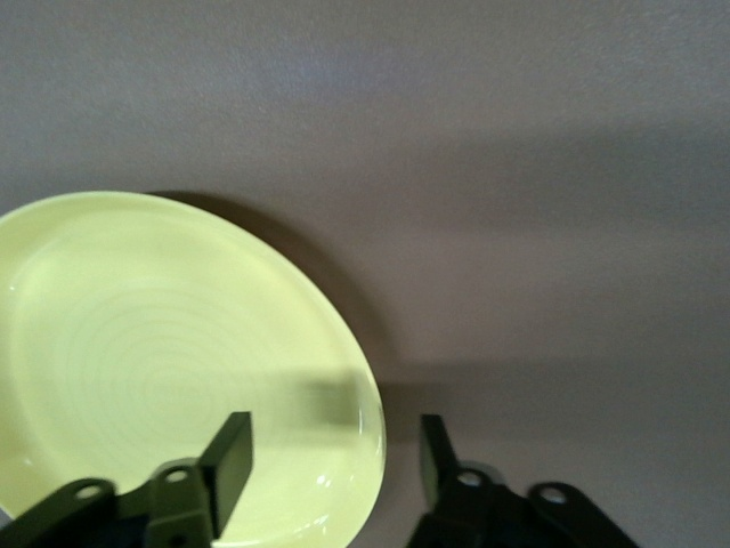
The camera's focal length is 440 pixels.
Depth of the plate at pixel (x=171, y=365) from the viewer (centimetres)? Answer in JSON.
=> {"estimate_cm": 17.6}
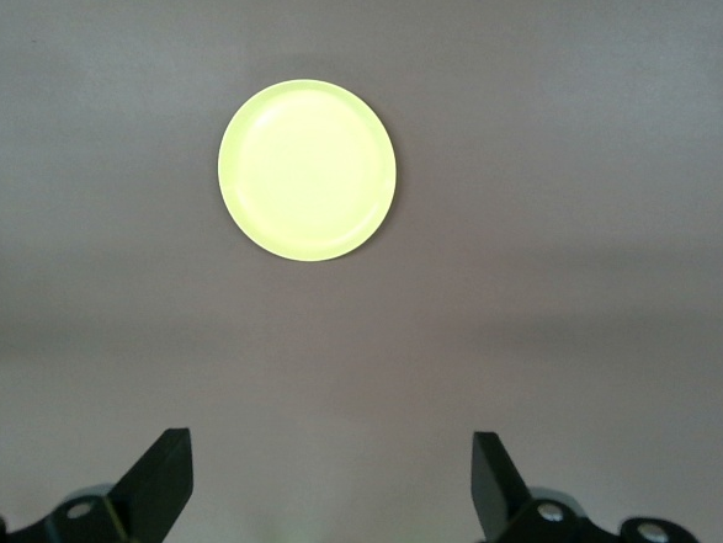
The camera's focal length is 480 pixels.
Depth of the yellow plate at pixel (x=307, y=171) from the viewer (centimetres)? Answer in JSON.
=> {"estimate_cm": 50.3}
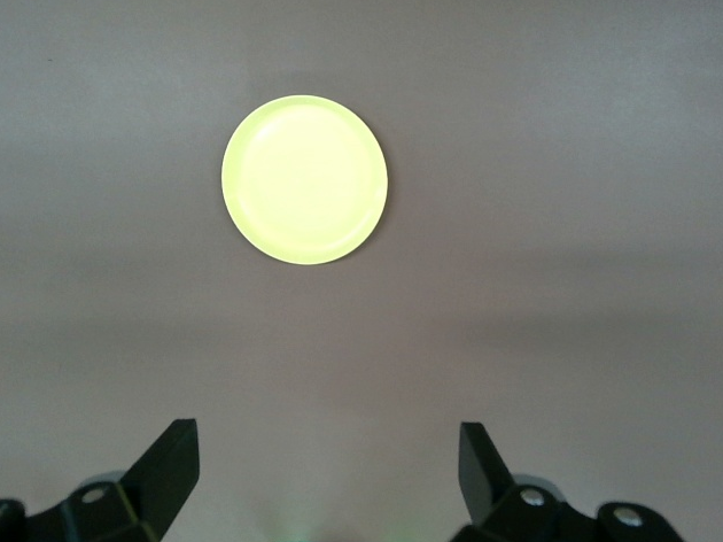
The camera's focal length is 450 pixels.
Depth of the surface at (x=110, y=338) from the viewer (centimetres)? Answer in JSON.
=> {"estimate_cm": 56.4}
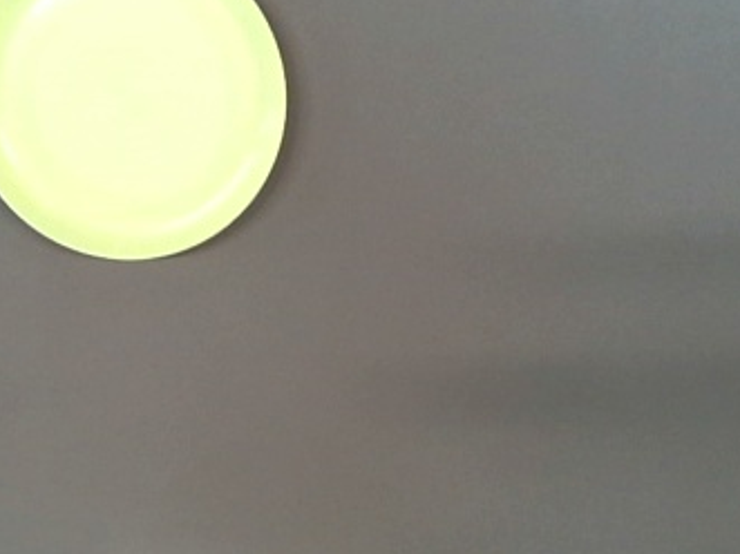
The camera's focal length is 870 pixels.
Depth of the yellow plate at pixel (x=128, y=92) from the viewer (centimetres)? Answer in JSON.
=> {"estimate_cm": 48.6}
